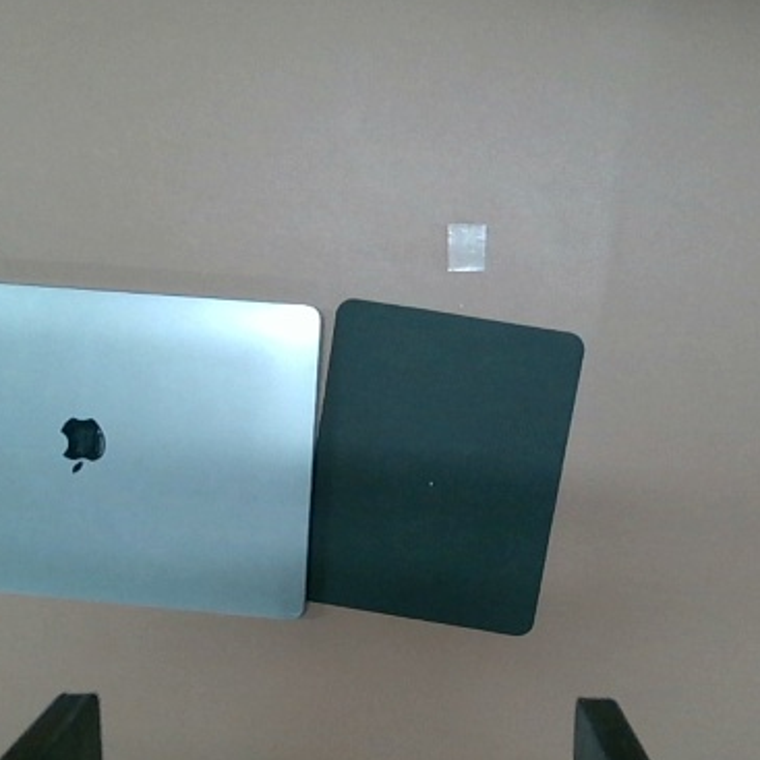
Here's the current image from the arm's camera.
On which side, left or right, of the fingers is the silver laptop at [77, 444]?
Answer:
Left
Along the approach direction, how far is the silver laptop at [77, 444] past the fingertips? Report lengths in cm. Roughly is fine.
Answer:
37 centimeters
